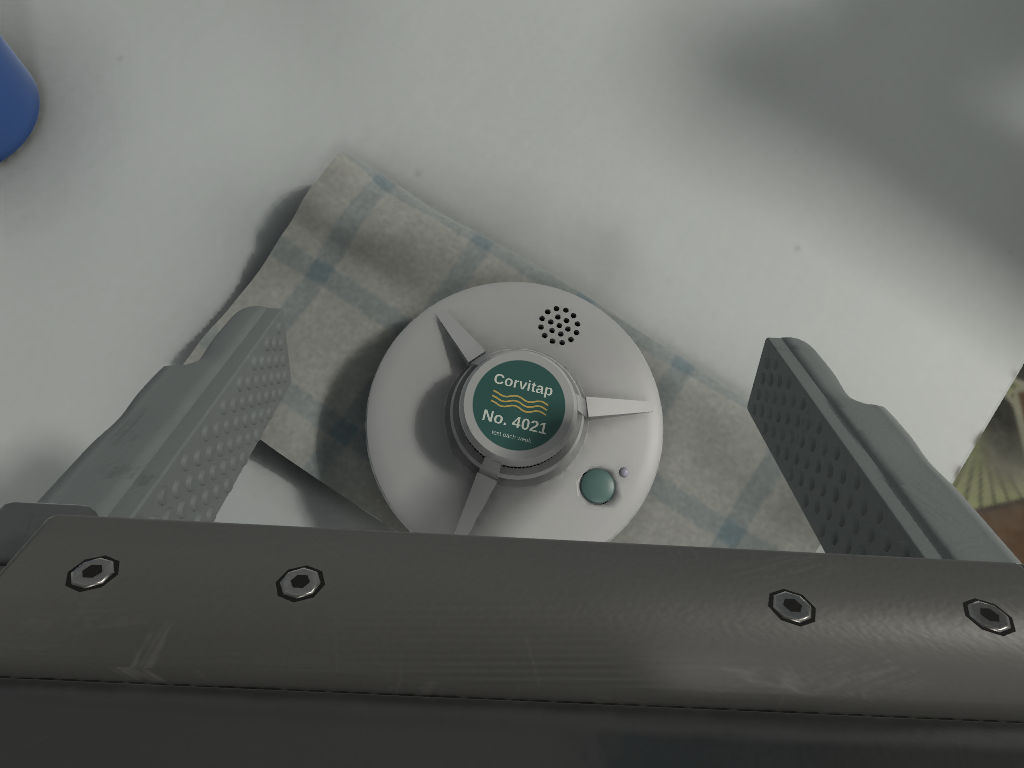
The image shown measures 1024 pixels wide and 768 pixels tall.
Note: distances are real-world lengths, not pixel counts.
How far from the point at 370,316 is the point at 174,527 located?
0.18 metres

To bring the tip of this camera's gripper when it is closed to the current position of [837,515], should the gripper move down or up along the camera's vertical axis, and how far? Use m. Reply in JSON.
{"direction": "down", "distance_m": 0.029}

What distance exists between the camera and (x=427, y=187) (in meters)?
0.28

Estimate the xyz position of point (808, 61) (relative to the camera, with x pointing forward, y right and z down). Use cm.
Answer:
(30.1, 13.0, -14.1)

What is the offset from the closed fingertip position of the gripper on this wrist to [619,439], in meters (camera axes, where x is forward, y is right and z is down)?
(0.056, 0.032, 0.024)

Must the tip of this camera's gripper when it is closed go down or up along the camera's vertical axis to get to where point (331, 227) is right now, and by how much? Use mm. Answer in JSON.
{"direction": "up", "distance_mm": 51}

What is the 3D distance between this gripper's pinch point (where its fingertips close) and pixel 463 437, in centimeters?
5.3

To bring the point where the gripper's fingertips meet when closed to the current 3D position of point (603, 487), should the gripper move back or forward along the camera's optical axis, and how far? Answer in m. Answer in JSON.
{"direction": "forward", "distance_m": 0.050}

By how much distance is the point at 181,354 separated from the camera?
257 millimetres

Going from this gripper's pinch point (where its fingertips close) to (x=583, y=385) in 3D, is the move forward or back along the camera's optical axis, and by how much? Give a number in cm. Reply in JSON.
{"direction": "forward", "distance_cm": 5.9}

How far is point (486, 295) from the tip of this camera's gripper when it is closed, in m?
0.07

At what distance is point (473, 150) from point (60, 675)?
0.26 m

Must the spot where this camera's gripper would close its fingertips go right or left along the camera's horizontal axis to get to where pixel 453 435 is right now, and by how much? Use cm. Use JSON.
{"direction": "left", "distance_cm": 2.1}

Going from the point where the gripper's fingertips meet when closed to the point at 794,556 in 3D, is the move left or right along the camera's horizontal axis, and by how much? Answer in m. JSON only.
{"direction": "right", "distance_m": 0.029}

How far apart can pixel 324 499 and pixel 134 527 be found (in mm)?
174

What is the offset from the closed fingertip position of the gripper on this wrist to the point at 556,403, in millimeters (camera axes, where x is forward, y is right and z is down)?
(40, 10, 12)

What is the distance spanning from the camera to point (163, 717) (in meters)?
0.06

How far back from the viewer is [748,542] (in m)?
0.24

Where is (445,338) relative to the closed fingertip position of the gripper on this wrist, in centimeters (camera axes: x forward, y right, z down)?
(6.3, -2.5, -0.9)

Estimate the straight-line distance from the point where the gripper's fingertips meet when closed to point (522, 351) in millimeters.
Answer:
45
